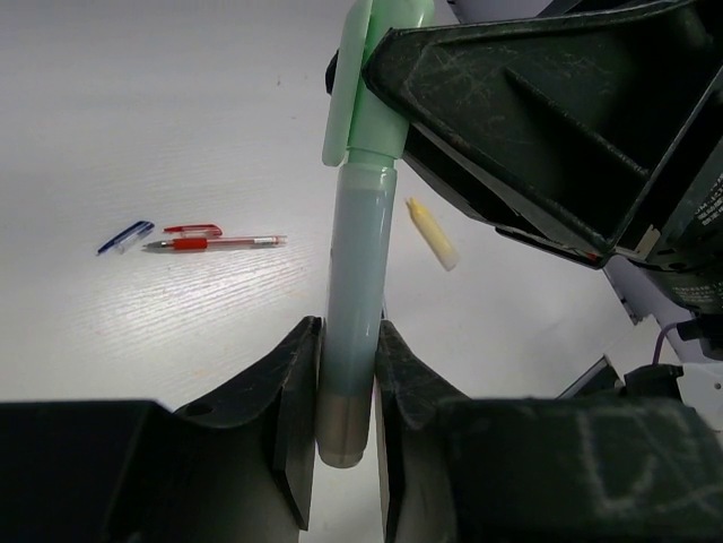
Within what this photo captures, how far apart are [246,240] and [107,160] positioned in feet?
0.46

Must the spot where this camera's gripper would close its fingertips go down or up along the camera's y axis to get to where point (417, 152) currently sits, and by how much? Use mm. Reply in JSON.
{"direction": "up", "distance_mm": 55}

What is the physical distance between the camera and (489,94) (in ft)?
0.34

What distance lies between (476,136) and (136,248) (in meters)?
0.36

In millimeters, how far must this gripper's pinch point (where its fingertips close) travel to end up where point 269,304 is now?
290

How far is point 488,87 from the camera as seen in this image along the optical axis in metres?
0.10

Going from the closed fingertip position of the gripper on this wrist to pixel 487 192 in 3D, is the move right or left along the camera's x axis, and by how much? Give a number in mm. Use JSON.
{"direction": "right", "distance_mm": 49}

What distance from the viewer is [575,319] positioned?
2.187 feet

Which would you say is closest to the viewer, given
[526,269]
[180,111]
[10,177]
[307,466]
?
[307,466]

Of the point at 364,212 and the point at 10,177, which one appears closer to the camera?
the point at 364,212

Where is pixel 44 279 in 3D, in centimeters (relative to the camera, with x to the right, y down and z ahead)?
(-24.8, 0.2, 33.8)

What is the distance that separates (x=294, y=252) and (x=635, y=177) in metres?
0.37

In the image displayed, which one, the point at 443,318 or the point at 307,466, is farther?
the point at 443,318

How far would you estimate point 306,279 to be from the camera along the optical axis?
456mm

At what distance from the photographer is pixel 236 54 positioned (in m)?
0.52

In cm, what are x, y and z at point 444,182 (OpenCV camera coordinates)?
(2.7, -3.2, 14.7)

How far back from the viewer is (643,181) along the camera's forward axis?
117mm

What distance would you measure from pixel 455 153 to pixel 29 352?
0.35 metres

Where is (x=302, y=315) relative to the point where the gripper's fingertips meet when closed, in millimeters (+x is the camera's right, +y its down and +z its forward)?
(-56, 21, 290)

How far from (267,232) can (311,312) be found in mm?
94

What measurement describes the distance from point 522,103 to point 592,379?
0.63m

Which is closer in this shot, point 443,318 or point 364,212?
point 364,212

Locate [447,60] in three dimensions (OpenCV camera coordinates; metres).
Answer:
(0.019, -0.049, 0.098)

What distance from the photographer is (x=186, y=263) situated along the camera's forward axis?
40.0cm

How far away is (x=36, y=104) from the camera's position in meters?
0.38

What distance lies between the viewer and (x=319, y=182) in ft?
1.68

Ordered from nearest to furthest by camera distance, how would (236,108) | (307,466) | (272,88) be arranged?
(307,466)
(236,108)
(272,88)
